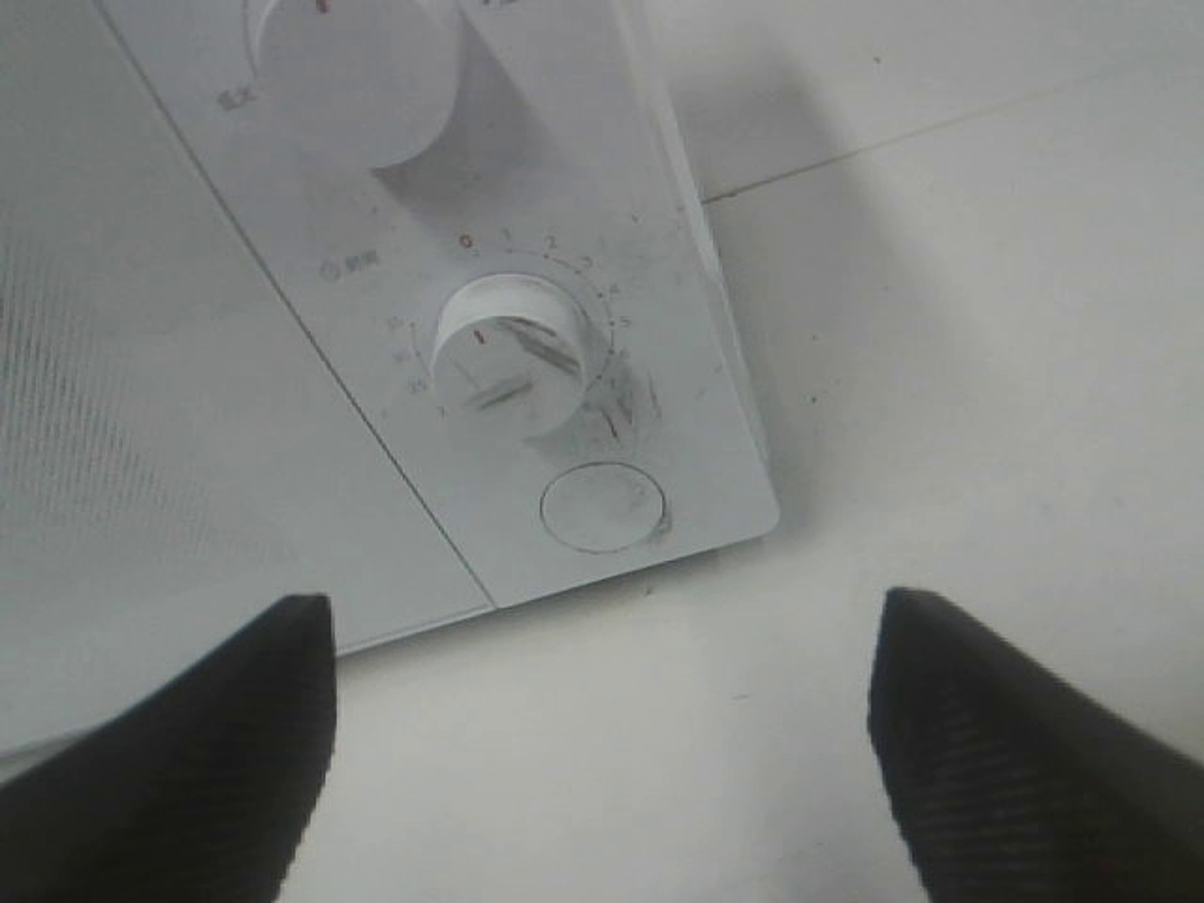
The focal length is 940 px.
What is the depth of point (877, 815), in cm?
22.3
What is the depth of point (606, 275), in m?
0.220
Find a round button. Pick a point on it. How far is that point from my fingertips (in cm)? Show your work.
Where the fingertips would meet: pixel (603, 660), depth: about 12.0 cm
Round button: pixel (602, 505), depth: about 26.7 cm
Ahead = object depth - fingertip depth = 26.7 - 12.0 = 14.7 cm
Right of the fingertips: about 0.0 cm
Down from the fingertips: about -0.6 cm
Straight-line distance = sqrt(ahead^2 + right^2 + down^2) = sqrt(14.7^2 + 0.0^2 + (-0.6)^2) = 14.7 cm
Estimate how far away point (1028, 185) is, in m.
0.401
